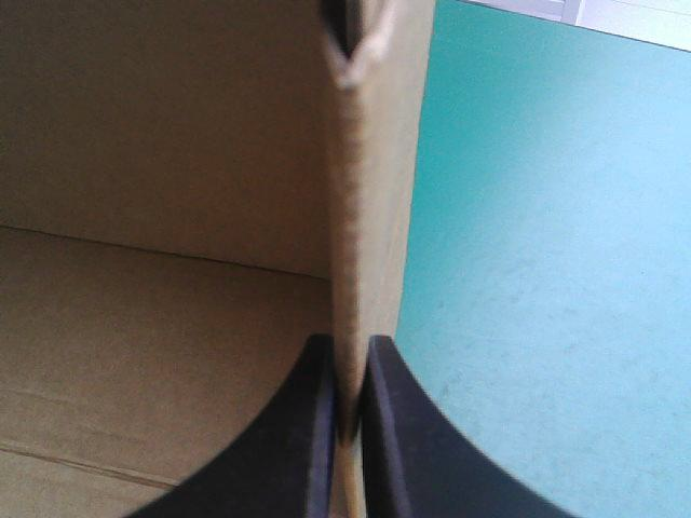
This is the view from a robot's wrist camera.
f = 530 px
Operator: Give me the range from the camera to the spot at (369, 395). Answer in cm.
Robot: 9.4 cm
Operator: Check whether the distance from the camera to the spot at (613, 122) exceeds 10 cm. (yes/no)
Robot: yes
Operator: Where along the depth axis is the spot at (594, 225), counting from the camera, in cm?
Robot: 24.7 cm
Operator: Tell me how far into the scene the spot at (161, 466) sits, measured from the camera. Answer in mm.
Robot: 188 mm
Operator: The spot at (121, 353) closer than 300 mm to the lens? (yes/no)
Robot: yes
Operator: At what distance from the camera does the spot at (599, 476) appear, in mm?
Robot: 185 mm
